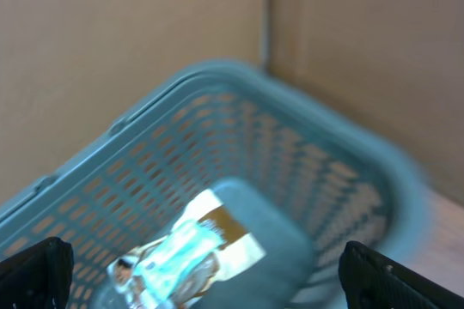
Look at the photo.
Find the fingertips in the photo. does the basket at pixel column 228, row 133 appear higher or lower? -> higher
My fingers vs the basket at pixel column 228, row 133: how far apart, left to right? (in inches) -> 1.5 inches to the right
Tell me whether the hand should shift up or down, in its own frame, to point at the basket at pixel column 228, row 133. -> down
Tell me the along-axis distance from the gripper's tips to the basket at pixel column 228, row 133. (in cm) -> about 33.5 centimetres
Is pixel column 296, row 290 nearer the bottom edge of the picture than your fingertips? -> yes
